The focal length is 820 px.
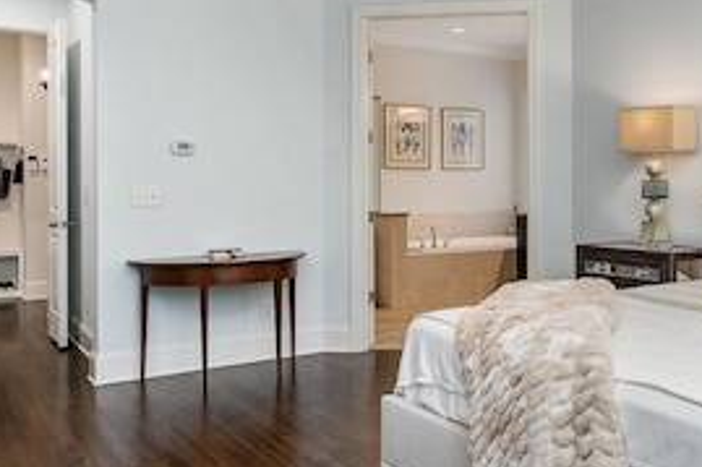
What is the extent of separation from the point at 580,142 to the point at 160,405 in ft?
9.56

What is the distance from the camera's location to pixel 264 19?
5540mm

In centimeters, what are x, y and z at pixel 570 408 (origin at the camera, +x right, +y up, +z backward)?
(56, -44, -203)

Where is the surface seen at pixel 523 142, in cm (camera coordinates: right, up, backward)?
(199, 105, -924)

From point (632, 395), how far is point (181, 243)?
3872mm

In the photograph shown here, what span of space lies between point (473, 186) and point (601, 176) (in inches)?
161

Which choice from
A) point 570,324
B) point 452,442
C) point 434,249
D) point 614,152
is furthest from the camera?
point 434,249

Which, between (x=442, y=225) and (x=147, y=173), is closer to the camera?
(x=147, y=173)

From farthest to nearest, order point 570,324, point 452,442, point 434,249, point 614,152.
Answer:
point 434,249, point 614,152, point 452,442, point 570,324

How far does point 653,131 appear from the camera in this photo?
4302 millimetres

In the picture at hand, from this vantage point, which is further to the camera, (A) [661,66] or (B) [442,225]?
(B) [442,225]

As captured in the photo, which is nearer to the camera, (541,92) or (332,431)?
(332,431)

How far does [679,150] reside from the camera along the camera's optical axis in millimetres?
4279

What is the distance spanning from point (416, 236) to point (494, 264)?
1077 millimetres

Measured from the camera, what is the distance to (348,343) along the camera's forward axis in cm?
575

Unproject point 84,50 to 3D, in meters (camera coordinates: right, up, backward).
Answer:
(-1.60, 1.15, -5.54)

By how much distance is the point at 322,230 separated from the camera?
579 cm

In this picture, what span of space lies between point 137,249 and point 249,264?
70 centimetres

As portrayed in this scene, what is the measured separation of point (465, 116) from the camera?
8949mm

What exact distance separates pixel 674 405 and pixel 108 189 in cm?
403

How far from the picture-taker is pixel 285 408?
4.45 meters

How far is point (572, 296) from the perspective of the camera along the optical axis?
2670 mm

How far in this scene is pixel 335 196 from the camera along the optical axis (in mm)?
5755
